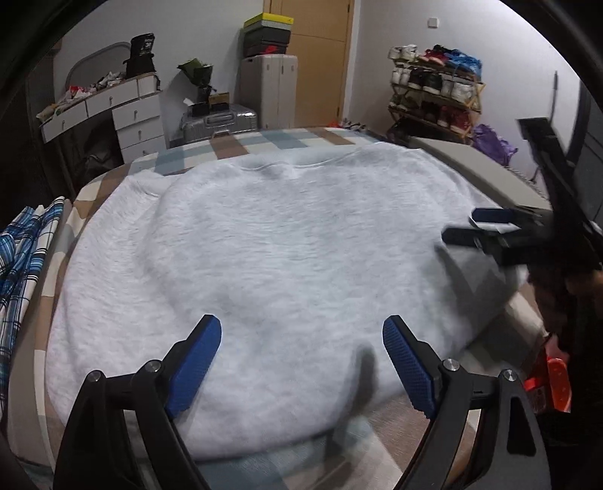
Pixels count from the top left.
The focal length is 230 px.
> Depth check: is the spot at (190, 313) in front of the spot at (365, 89) from the camera's point of view?
yes
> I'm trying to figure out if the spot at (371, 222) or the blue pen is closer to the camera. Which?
no blue pen in view
> At which pixel can you see a checked bedsheet, and how far away, in centimeters?
(241, 144), 45.0cm
> Does this frame include the loaded shoe rack?
yes
> i need the depth for the pale grey sweatshirt located at (278, 260)
(Unit: centimeters)
16.9cm
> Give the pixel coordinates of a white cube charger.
white cube charger not visible
> Given the spot at (423, 111) and the spot at (351, 133), return the one closer to the camera.
the spot at (351, 133)
